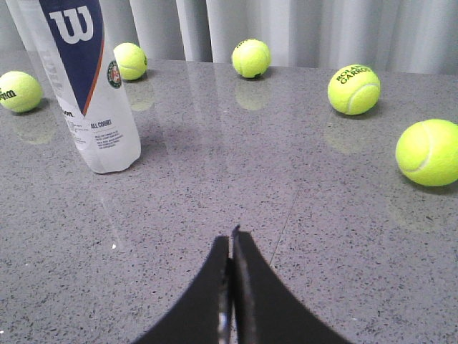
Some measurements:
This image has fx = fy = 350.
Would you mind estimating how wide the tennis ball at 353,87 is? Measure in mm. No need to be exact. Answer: 64 mm
